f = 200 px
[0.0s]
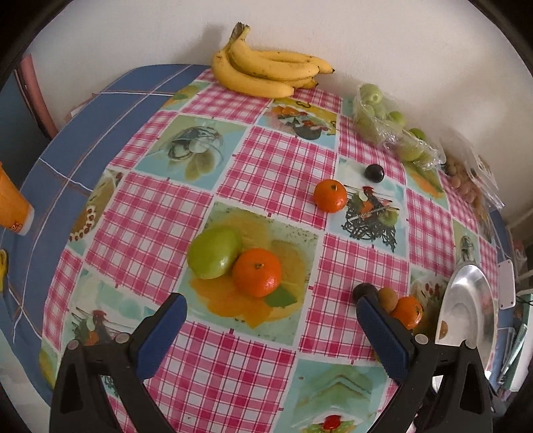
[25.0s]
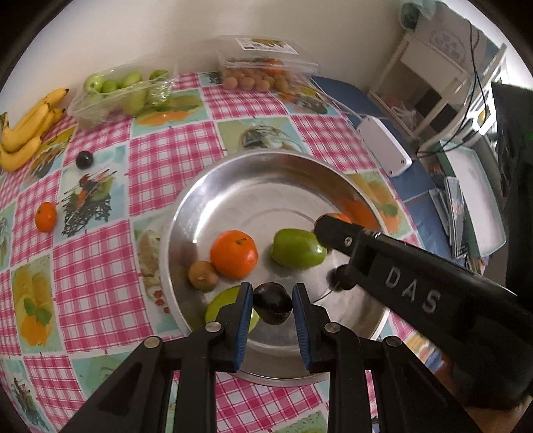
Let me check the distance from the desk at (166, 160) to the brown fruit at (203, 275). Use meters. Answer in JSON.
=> {"result_m": 0.153}
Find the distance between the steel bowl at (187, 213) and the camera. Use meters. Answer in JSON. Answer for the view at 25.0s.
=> {"result_m": 0.174}
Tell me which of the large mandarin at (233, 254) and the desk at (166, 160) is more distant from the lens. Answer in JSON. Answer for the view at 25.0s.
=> {"result": "desk"}
